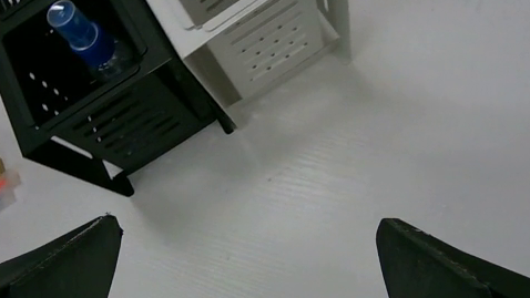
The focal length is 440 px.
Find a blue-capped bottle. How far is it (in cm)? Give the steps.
Pixel: (105, 53)
Endpoints: (74, 52), (99, 27)
Size in pixels = sqrt((99 - 74)^2 + (52 - 27)^2) = 35 px
True size ≈ 2.1 cm
Depth = focal length * true size / size in pixels = 440 * 2.1 / 35 = 26.4 cm
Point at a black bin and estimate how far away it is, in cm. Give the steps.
Pixel: (130, 117)
Endpoints: (1, 96), (145, 2)
Size in pixels = sqrt((145 - 1)^2 + (96 - 2)^2) = 172 px
True size ≈ 10.6 cm
Depth = focal length * true size / size in pixels = 440 * 10.6 / 172 = 27.1 cm
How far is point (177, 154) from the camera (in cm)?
37.3
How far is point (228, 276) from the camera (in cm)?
33.6
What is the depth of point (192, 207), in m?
0.357
